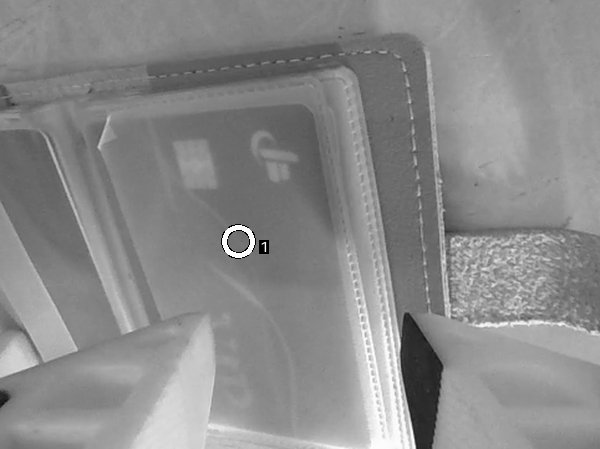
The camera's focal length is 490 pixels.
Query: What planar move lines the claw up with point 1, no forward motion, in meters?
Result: Left: 0.015 m, up: 0.008 m
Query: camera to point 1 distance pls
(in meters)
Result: Roughly 0.108 m
